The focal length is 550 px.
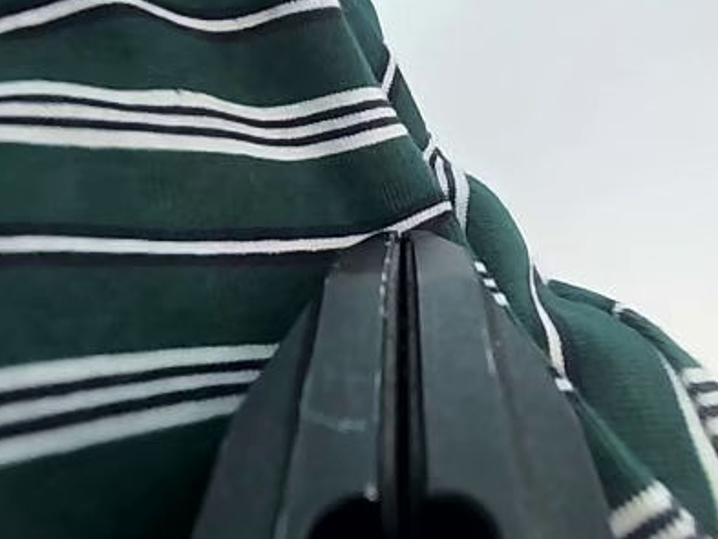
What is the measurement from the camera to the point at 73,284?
0.081 metres

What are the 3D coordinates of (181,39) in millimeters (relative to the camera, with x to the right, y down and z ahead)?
(-32, -42, 101)

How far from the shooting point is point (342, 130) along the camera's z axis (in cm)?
10.0

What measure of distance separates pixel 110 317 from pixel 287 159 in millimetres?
38

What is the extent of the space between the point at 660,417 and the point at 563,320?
0.021m

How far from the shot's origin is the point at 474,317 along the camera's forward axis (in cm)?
6.5

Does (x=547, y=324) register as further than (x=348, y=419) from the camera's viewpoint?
Yes

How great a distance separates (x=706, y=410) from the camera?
8.8 centimetres

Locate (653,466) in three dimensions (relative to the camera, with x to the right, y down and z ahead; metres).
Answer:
(0.044, 0.029, 0.083)

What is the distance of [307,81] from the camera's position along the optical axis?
0.102 m

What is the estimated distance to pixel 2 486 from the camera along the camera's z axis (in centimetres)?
7.1

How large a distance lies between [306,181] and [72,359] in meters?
0.044

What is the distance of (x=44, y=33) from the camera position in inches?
3.75

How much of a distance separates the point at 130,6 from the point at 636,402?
111 millimetres

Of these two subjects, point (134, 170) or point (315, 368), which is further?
point (134, 170)

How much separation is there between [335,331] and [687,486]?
59 mm

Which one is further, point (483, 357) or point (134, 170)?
point (134, 170)

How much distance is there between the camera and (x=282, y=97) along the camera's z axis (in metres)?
0.101

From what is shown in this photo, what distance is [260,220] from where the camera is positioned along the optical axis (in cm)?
9.3

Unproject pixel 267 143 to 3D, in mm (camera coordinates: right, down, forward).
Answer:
(-16, -22, 98)

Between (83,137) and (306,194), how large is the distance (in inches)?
1.42
